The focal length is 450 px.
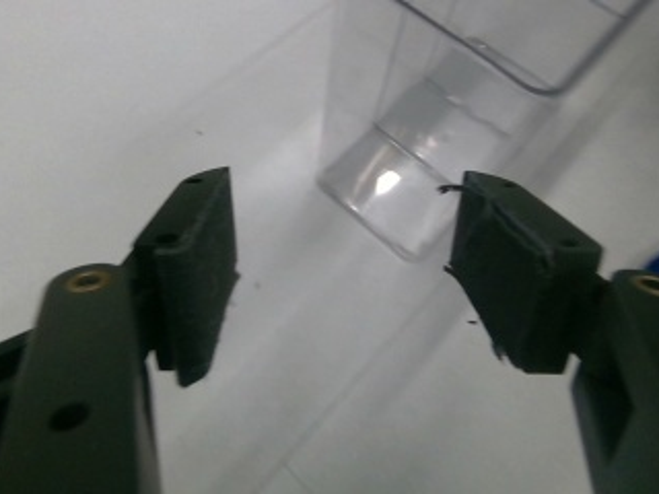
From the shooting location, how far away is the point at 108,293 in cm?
7.2

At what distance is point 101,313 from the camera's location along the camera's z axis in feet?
0.221

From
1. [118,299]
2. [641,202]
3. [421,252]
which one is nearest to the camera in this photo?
[118,299]

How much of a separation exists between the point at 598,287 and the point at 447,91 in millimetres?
166

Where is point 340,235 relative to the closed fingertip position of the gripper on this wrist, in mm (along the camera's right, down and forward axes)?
(3, 0, 80)

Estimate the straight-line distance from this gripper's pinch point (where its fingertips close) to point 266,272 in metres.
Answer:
0.077

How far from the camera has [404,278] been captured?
183mm

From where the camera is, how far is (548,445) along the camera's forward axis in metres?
0.163

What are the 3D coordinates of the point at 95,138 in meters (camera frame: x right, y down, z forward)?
(-0.105, -0.048, 0.196)

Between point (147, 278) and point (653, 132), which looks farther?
point (653, 132)

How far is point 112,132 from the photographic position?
0.649 ft

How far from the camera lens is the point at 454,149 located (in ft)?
0.688

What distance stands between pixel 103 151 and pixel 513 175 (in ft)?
0.606

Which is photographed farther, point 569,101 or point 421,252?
point 569,101

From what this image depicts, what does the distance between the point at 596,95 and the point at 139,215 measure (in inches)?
9.04

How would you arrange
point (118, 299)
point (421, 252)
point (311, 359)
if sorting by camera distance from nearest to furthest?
1. point (118, 299)
2. point (311, 359)
3. point (421, 252)

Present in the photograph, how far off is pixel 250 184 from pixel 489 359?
0.121 metres

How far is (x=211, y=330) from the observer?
87 millimetres

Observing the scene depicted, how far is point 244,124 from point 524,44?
15.6 centimetres

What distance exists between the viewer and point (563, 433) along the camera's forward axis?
0.165 m

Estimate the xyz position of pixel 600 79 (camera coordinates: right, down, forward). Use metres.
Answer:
(0.141, -0.088, 0.236)

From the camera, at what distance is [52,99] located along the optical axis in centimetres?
20.2

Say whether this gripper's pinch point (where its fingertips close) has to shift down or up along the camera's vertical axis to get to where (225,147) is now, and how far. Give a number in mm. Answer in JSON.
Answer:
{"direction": "up", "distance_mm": 40}

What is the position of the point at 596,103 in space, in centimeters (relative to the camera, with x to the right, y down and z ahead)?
(13.5, -7.2, 22.9)

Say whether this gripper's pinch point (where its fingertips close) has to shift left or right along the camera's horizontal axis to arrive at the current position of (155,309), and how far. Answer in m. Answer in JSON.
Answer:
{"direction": "left", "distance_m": 0.033}

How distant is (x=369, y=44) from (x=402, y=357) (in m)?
0.159

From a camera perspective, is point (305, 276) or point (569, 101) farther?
point (569, 101)
